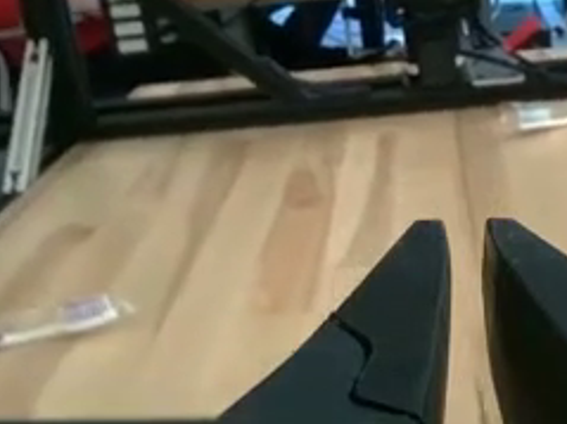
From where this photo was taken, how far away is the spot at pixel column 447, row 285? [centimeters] 8.6
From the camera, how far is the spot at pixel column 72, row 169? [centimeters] 73.4
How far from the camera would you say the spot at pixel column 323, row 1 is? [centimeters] 176.6
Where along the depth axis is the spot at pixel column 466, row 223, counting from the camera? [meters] 0.515
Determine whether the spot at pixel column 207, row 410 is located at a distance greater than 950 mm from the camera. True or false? false
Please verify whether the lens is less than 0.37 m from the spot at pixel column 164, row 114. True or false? false
